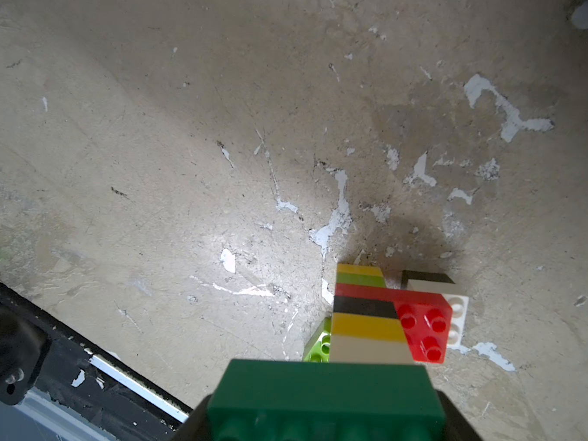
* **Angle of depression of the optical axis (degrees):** 77
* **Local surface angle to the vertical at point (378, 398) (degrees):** 6
